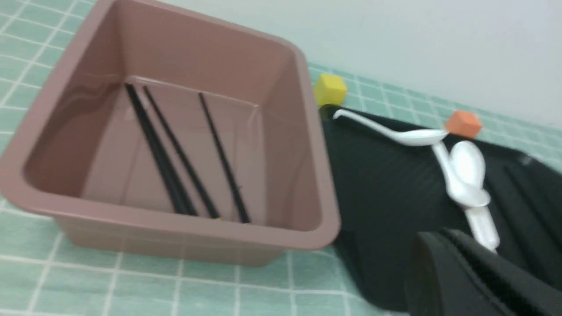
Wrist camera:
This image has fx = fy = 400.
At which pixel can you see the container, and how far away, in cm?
<315, 145>, 35 cm

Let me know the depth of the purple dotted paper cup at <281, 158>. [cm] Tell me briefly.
I don't see a purple dotted paper cup.

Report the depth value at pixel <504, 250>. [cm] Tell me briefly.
The camera depth at pixel <504, 250> is 47 cm.

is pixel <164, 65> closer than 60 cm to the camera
Yes.

